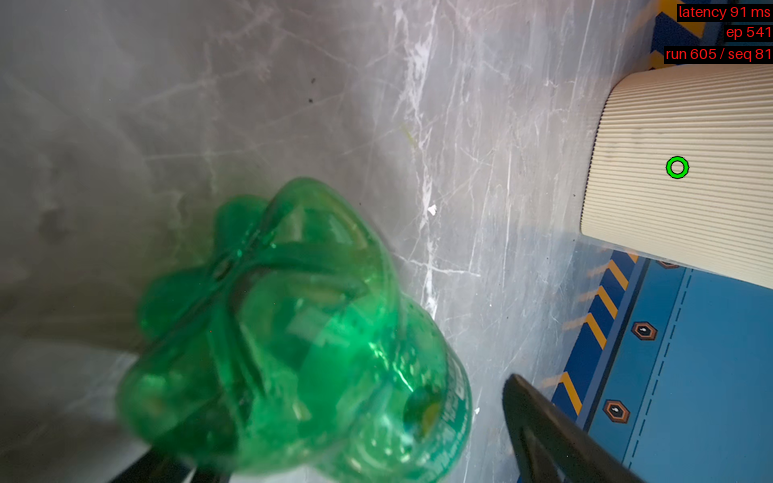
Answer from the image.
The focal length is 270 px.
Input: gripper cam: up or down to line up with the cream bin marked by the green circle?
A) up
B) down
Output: A)
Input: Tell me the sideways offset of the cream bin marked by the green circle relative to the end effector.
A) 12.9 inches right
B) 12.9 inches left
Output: A)
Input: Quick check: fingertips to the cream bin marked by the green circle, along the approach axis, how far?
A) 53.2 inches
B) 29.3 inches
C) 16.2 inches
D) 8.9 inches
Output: D)
